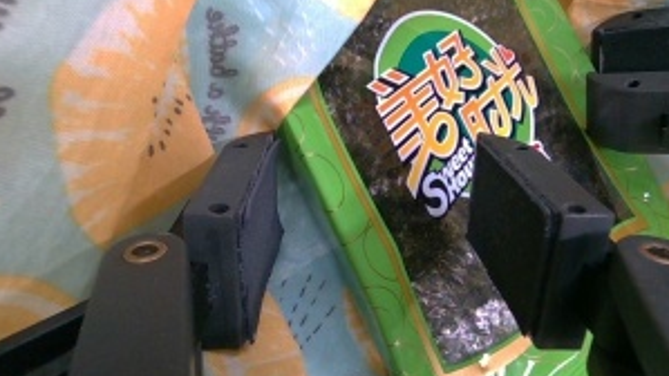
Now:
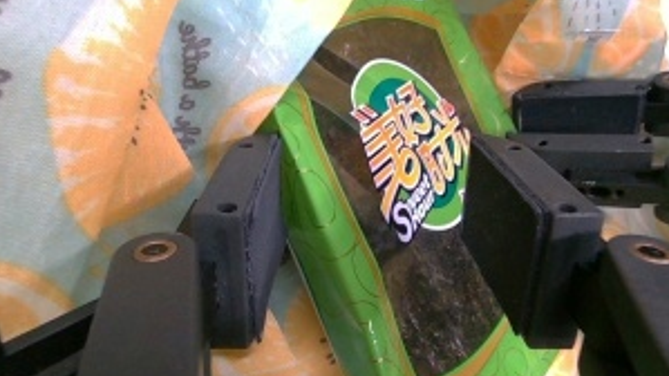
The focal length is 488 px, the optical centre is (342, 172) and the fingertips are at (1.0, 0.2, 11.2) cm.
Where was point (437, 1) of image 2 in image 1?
out of view
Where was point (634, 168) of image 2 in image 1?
out of view
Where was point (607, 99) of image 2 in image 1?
out of view
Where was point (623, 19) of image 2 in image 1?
out of view
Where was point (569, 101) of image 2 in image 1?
[665, 33]
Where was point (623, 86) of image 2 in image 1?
out of view
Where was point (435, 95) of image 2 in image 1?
[488, 42]
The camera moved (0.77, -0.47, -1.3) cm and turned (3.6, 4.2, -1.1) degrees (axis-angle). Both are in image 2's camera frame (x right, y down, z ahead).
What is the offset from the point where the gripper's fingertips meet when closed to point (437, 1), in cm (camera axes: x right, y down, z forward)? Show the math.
Match in image 1: out of view, so can't triangulate
Estimated depth ≈ 16.5 cm
Right of the camera = (x - centre x) · depth / focal length = (437 - 342) · 16.5 / 488 = 3.2 cm
Down from the camera = (y - centre y) · depth / focal length = (1 - 172) · 16.5 / 488 = -5.8 cm
From the fingertips = (right, down, depth) - fingertips = (3.2, -5.8, 16.5) - (1.0, 0.2, 11.2) = (2.2, -6.0, 5.3) cm
Between the fingers? no
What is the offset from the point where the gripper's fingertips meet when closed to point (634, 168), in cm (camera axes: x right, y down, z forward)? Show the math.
Match in image 1: out of view, so can't triangulate
Estimated depth ≈ 13.6 cm
Right of the camera = (x - centre x) · depth / focal length = (634 - 342) · 13.6 / 488 = 8.1 cm
Down from the camera = (y - centre y) · depth / focal length = (168 - 172) · 13.6 / 488 = -0.1 cm
From the fingertips = (right, down, depth) - fingertips = (8.1, -0.1, 13.6) - (1.0, 0.2, 11.2) = (7.1, -0.3, 2.4) cm
Between the fingers? no
